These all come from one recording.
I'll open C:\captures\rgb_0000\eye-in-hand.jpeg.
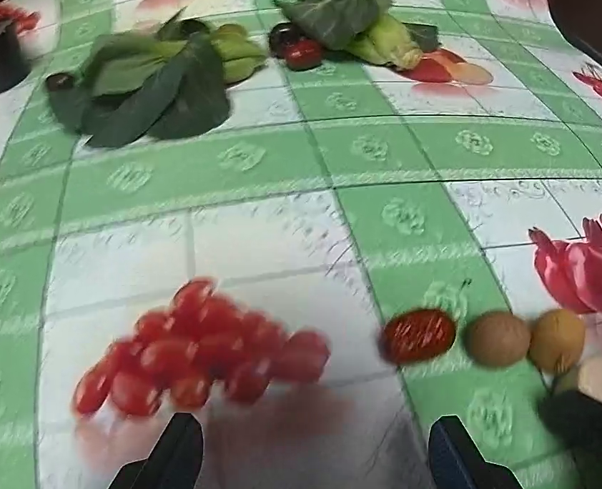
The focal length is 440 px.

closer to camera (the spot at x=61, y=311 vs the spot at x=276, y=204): the spot at x=61, y=311
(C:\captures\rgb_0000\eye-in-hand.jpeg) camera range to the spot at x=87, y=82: 23 cm
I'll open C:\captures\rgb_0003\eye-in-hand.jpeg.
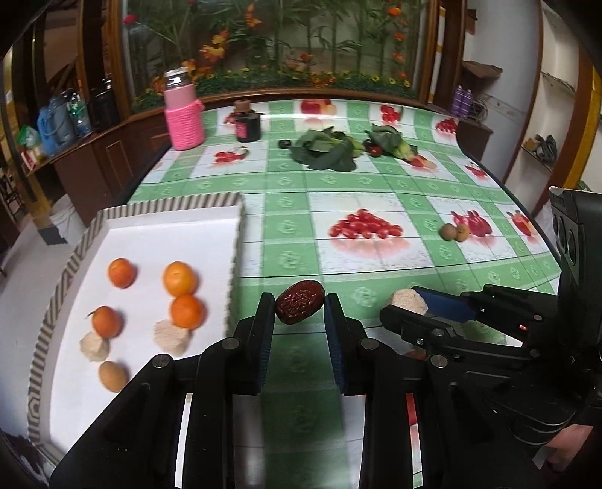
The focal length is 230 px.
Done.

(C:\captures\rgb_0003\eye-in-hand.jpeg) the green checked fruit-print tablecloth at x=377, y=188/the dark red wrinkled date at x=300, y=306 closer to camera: the dark red wrinkled date
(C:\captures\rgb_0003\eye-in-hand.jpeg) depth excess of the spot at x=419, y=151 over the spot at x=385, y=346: 39 cm
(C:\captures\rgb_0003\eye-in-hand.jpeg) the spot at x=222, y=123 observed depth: 51 cm
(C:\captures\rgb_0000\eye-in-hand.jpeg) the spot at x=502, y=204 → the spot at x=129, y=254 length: 18 cm
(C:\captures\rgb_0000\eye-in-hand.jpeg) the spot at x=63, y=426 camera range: 13 cm
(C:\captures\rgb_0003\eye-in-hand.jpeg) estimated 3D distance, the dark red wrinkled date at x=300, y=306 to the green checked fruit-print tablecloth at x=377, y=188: 28 cm
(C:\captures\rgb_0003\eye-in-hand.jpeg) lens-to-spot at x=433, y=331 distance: 11 cm
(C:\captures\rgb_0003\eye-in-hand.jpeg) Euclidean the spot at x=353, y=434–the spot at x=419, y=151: 56 cm
